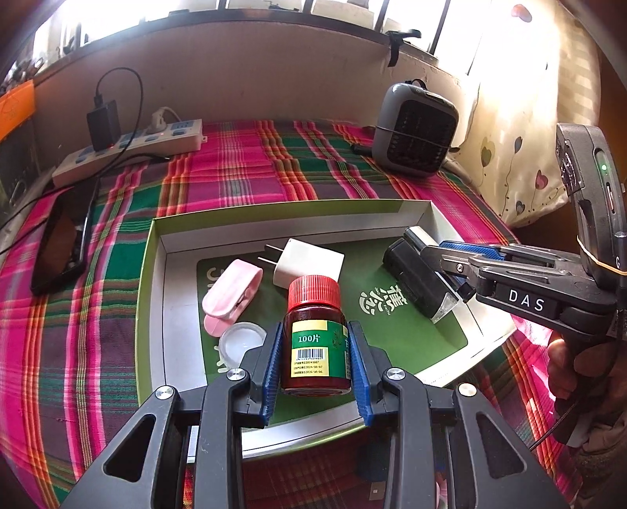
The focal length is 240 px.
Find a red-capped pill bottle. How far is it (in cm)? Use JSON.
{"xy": [317, 348], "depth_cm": 9.5}
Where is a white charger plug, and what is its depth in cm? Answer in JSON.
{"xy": [308, 262], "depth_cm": 15.2}
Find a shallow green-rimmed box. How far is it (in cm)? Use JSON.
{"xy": [274, 209], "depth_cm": 16.5}
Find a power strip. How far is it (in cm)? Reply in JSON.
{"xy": [129, 148], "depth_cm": 22.0}
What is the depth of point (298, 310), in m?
0.11
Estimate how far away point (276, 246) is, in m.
0.18
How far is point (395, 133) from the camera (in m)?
0.27
